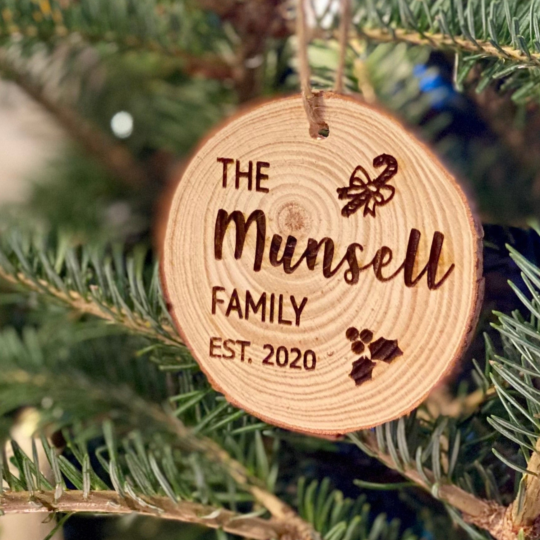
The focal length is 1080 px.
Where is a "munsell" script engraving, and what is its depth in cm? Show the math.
Location: (327, 252)
Edges: (215, 234), (452, 270)
Size in pixels = √((452 − 215)² + (270 − 234)²) = 240 px
Real size ≈ 5.8 cm
Distance from the camera = focal length × real size / size in pixels = 1080 × 5.8 / 240 = 26.1 cm
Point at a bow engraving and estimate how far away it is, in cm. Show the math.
Location: (369, 187)
Edges: (342, 215), (395, 158)
Size in pixels = √((395 − 342)² + (215 − 158)²) = 78 px
Real size ≈ 1.9 cm
Distance from the camera = focal length × real size / size in pixels = 1080 × 1.9 / 78 = 26.3 cm
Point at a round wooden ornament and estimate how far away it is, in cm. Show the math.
Location: (322, 266)
Edges: (244, 111), (394, 416)
Size in pixels = √((394 − 244)² + (416 − 111)²) = 340 px
Real size ≈ 8.3 cm
Distance from the camera = focal length × real size / size in pixels = 1080 × 8.3 / 340 = 26.4 cm
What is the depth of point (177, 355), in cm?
29.1
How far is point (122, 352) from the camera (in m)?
0.34
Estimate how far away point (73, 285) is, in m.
0.29
